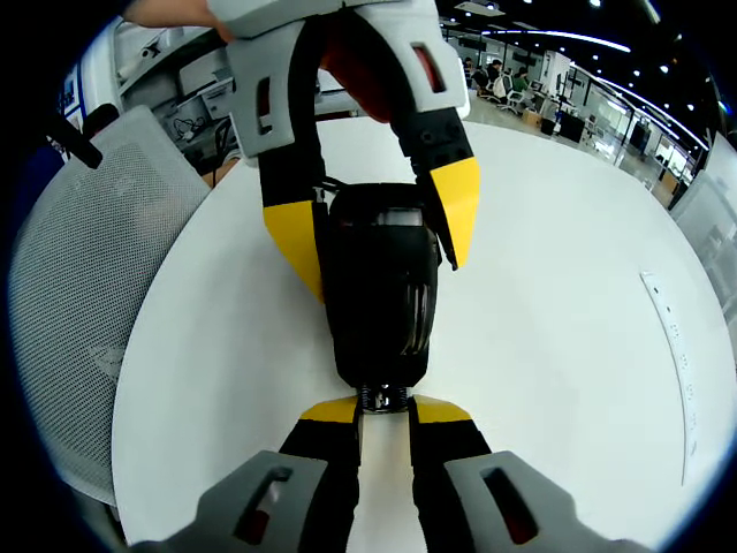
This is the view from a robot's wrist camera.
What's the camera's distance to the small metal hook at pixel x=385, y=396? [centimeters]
Close to 10.5 centimeters.

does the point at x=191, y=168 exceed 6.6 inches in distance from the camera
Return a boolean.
true

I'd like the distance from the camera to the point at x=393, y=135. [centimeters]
It's about 35.3 centimeters away.

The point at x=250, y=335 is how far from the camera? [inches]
The camera is 5.8 inches from the point at x=250, y=335.

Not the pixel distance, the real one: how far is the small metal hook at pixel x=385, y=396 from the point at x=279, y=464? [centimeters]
Straight line: 6.2 centimeters.

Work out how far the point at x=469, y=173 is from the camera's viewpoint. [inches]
3.5 inches from the camera.

